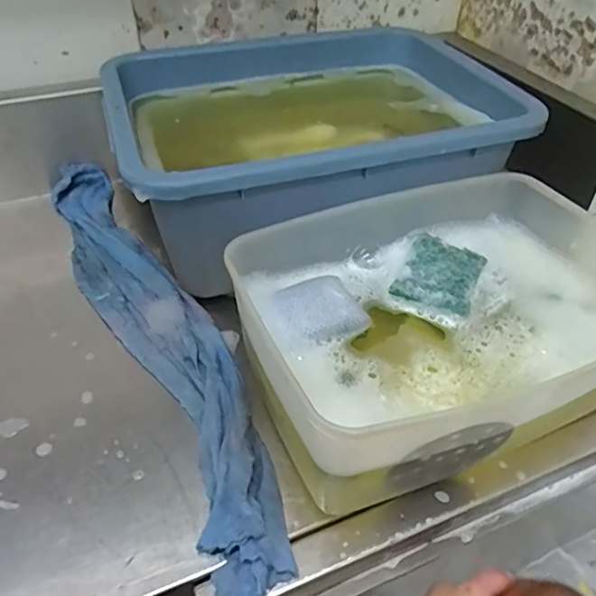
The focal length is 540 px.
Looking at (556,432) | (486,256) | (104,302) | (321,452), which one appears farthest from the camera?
(104,302)

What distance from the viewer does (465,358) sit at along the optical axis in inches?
19.55

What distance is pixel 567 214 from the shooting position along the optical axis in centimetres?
57.9

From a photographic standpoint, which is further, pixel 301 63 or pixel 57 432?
pixel 301 63

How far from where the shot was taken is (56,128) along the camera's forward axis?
868 mm

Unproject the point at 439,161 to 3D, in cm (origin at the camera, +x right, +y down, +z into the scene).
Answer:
(16.1, -15.6, 60.8)

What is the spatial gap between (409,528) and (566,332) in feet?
0.78

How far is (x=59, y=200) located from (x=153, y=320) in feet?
1.07

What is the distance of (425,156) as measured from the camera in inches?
23.16

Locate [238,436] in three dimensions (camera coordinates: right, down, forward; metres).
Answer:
(-0.056, 0.130, 0.503)

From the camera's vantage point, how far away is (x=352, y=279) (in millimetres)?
579

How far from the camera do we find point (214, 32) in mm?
844

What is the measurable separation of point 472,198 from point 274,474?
37.3 cm

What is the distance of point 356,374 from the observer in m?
0.48

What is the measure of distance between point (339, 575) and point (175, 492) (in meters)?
0.16

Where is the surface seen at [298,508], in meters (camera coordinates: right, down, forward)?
(0.000, 0.189, 0.480)

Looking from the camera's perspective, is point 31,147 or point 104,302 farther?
point 31,147

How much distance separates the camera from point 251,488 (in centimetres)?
46.6

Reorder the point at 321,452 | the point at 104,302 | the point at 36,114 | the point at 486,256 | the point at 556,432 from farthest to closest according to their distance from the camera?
the point at 36,114 > the point at 104,302 > the point at 486,256 > the point at 556,432 > the point at 321,452

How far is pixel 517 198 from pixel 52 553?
58.4 cm

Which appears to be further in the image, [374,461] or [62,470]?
[62,470]

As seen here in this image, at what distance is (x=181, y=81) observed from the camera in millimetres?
820

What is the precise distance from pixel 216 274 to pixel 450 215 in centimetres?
28.1
